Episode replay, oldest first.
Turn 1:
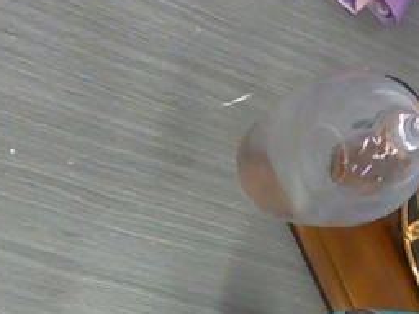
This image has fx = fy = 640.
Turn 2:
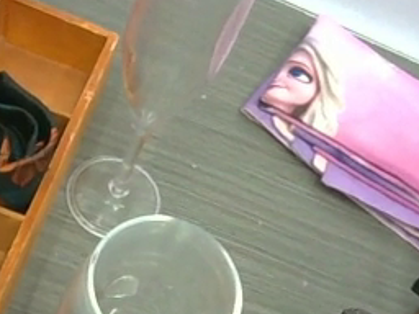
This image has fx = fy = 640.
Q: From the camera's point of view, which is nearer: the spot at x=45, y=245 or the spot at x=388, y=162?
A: spot at x=45, y=245
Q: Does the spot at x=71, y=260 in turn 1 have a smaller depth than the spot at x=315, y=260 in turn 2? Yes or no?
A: yes
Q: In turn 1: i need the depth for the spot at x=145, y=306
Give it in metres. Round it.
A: 0.41
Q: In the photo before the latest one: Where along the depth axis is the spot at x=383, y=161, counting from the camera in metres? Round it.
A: 0.25
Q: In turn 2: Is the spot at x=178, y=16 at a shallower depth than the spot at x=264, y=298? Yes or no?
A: yes
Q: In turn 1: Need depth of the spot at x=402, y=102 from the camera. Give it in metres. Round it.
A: 0.25
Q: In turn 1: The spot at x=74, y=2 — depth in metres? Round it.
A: 0.43
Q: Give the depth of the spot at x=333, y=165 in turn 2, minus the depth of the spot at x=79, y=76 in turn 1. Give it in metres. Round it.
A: 0.10
